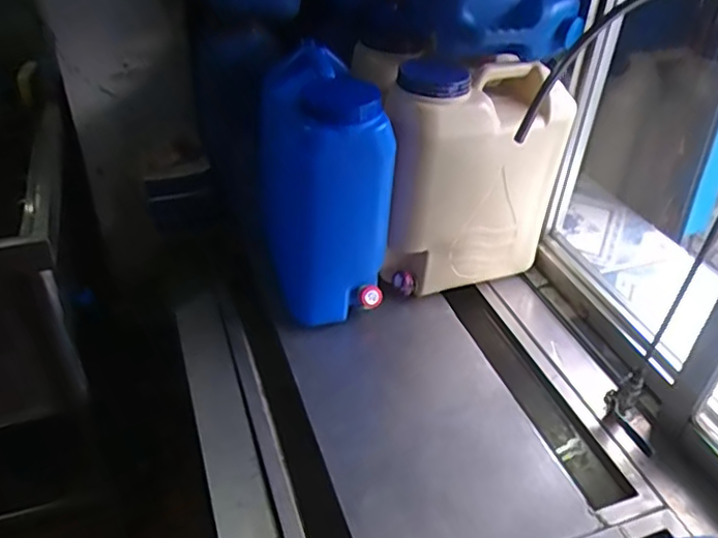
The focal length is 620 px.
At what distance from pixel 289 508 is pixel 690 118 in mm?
1212

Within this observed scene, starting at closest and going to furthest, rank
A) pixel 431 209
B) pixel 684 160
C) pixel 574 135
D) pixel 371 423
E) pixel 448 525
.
pixel 448 525
pixel 371 423
pixel 431 209
pixel 574 135
pixel 684 160

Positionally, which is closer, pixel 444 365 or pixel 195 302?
pixel 444 365

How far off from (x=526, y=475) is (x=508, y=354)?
26.6cm

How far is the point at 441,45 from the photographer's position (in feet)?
3.901

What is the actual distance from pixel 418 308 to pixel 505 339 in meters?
0.178

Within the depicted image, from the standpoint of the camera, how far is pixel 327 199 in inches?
42.57

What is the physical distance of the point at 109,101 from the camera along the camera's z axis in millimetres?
1401

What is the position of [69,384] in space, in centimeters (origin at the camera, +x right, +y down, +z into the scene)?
(-56.2, 22.4, 121.2)

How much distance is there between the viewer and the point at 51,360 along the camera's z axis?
1162mm

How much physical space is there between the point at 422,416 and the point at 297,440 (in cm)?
28.5

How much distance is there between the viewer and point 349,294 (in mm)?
1185

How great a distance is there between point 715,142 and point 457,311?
0.750 m

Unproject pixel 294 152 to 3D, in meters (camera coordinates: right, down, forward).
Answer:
(-0.110, -0.199, 1.064)

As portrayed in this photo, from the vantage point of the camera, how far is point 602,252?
1.431m

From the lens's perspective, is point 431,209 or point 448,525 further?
point 431,209

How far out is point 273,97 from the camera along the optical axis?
1127 millimetres

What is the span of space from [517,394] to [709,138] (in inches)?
31.70

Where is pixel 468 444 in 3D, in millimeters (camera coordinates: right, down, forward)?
(173, 277, 986)

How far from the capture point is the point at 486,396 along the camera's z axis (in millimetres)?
1058

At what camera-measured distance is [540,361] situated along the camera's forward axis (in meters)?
1.163

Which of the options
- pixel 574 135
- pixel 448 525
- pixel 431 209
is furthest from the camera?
pixel 574 135

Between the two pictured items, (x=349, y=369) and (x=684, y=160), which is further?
(x=684, y=160)
